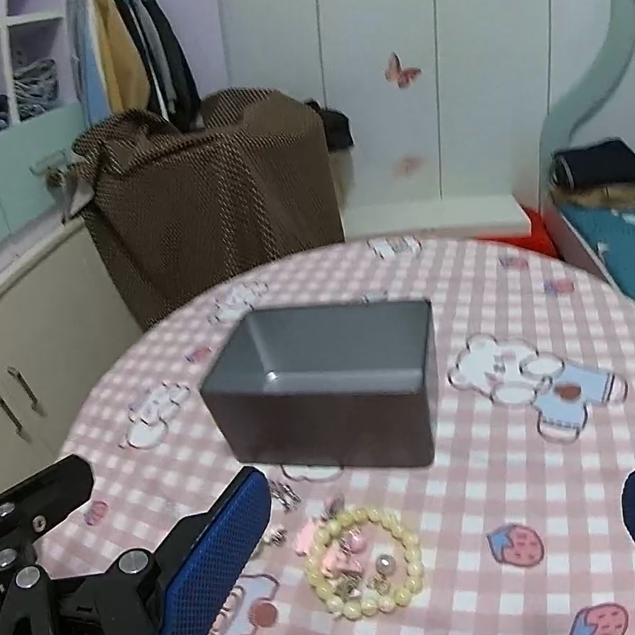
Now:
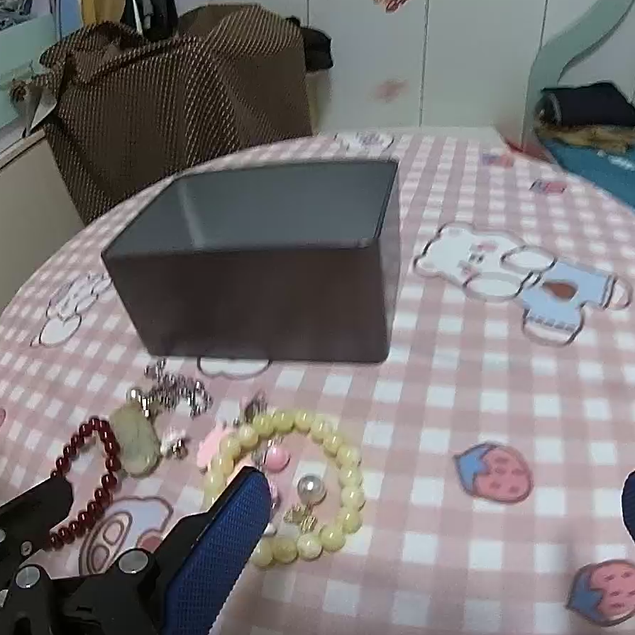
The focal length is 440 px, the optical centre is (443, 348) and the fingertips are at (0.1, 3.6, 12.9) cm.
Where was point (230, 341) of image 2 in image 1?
[308, 453]
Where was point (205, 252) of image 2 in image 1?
[290, 395]
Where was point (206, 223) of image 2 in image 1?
[276, 357]
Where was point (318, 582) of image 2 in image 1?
[394, 627]
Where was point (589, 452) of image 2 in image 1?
[587, 526]
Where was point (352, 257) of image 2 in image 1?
[406, 399]
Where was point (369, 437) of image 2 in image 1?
[424, 524]
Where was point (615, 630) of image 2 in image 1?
out of view
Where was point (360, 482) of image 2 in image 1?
[420, 557]
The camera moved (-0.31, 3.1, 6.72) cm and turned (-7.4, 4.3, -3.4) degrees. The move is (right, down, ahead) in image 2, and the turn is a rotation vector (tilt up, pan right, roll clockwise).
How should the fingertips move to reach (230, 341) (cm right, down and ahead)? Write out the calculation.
Same point in image 1: (308, 453)
Lens distortion: too large to triangulate
Depth ≈ 19.9 cm
Right of the camera ≈ -10.5 cm
Down from the camera ≈ -0.3 cm
From the fingertips = (right, down, depth) − fingertips = (-10.5, -0.3, 19.9) − (0.1, 3.6, 12.9) = (-10.6, -3.9, 7.0) cm
Between the fingers? no
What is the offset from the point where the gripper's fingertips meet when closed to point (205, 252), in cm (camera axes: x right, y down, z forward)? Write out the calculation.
Same point in image 1: (290, 395)
Lens distortion: too large to triangulate
Depth ≈ 16.2 cm
Right of the camera ≈ -10.0 cm
Down from the camera ≈ -4.1 cm
From the fingertips = (right, down, depth) − fingertips = (-10.0, -4.1, 16.2) − (0.1, 3.6, 12.9) = (-10.1, -7.7, 3.3) cm
Between the fingers? no
